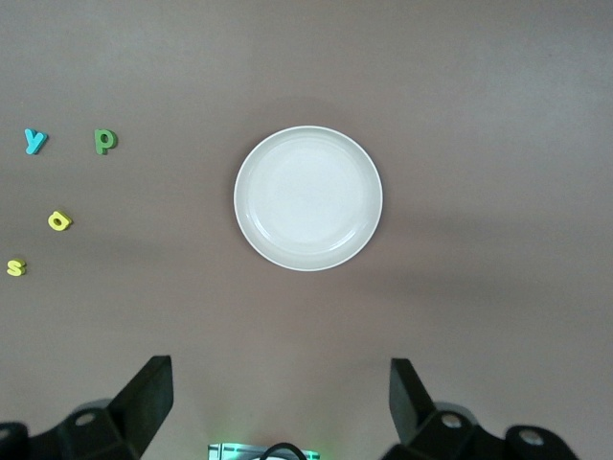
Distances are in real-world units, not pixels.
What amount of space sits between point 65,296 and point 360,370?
47.5 centimetres

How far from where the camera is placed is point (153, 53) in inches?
18.26

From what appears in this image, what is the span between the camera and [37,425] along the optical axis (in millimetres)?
630

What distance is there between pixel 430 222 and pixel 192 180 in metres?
0.340

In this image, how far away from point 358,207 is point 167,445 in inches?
21.03

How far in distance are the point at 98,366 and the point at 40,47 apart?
0.471m

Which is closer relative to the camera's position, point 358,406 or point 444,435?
point 444,435

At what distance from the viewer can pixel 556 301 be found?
567 mm

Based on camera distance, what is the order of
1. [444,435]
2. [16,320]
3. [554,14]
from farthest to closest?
[16,320]
[554,14]
[444,435]

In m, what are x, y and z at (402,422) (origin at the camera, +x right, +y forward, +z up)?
(0.032, 0.126, -0.065)

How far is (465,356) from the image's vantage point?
594 millimetres

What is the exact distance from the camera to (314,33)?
0.459 meters

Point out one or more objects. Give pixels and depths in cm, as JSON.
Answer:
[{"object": "empty beige plate", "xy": [308, 199], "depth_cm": 51.5}]

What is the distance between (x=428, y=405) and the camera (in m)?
0.115

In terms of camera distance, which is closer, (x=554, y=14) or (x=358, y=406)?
(x=554, y=14)

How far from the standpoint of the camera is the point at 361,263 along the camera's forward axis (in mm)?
547

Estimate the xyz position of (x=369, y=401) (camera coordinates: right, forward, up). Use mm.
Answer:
(101, 620, -285)

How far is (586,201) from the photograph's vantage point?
52.4cm
